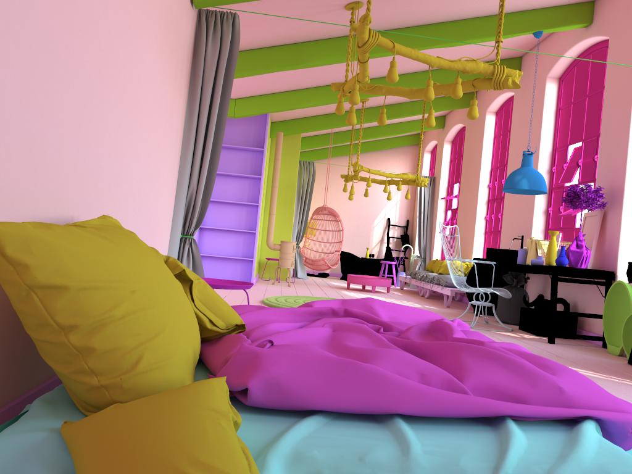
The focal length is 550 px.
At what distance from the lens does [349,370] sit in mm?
1789

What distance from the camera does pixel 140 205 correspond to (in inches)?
138

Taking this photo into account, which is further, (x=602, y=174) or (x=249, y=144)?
(x=249, y=144)

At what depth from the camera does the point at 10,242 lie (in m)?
1.45

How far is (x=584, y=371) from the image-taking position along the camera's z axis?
4291mm

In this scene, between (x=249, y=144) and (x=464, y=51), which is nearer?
(x=464, y=51)

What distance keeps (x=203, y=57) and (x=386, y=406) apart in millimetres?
3849

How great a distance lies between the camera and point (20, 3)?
1.77 metres

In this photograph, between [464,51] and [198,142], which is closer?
[198,142]

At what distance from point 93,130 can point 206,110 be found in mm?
2242

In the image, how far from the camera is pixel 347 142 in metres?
12.7

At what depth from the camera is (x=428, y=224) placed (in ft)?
42.8

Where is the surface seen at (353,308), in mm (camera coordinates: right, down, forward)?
(217, 377, 3175)

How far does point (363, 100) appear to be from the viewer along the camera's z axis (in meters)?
9.87

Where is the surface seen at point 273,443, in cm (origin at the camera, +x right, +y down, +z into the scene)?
(-12, 56, 153)

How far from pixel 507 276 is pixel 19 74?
658 cm

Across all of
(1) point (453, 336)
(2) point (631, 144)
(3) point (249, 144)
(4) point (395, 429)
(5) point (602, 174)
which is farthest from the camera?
(3) point (249, 144)

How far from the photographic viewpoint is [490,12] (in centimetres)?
657

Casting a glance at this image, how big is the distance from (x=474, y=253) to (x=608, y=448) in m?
8.66

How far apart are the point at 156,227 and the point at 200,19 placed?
2.04 meters

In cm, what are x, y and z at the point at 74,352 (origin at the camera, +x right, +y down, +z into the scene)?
(-67, 31, 153)

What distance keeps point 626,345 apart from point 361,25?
378 cm

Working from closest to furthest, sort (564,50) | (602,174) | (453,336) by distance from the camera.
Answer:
(453,336) < (602,174) < (564,50)
